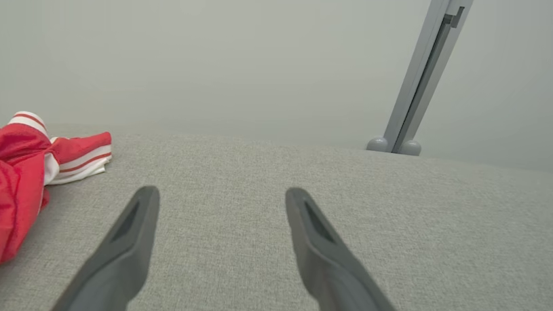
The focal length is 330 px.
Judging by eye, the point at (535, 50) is 63.4 centimeters from the camera.
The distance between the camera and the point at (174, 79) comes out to 67.8 centimeters.
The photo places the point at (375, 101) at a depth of 69.1 centimeters.
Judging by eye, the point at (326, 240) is 8.3 centimeters from the camera.
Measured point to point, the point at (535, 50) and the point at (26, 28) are 96.1 centimeters apart.
